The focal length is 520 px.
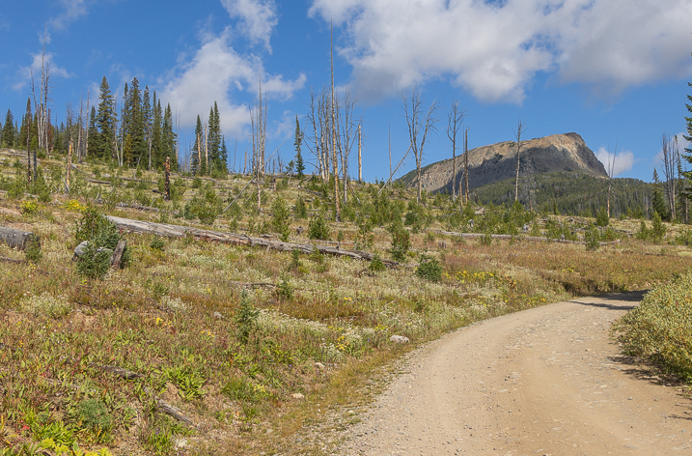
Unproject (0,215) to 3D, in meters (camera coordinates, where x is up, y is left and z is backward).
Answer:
(0.75, 15.68, -25.38)

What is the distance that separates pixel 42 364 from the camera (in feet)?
29.1

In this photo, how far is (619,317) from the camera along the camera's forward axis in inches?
749

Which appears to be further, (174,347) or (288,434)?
(174,347)

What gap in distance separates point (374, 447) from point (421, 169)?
56.6 m

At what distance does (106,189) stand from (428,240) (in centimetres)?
2593

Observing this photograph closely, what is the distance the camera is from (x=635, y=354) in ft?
42.1

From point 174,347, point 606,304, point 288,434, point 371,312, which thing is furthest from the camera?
point 606,304

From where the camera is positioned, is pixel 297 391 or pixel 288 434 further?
pixel 297 391

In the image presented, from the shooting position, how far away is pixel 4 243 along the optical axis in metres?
19.1

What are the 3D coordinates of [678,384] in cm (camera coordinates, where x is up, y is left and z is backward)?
(-304, -661, -1006)

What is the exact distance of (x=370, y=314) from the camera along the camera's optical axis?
1824 centimetres

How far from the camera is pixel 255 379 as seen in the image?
11325mm

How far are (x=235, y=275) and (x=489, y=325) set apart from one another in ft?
32.0

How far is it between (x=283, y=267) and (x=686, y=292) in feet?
51.5

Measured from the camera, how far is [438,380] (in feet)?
39.2

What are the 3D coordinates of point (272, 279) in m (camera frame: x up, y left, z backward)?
(-1.91, 2.75, -21.03)

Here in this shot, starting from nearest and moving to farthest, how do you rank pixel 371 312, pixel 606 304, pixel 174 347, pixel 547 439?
pixel 547 439, pixel 174 347, pixel 371 312, pixel 606 304

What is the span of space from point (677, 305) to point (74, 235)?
20.7 m

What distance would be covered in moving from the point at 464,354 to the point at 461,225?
34.4 metres

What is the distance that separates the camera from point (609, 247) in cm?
4763

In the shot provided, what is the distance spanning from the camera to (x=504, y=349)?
14716mm

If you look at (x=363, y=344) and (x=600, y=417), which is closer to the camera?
(x=600, y=417)
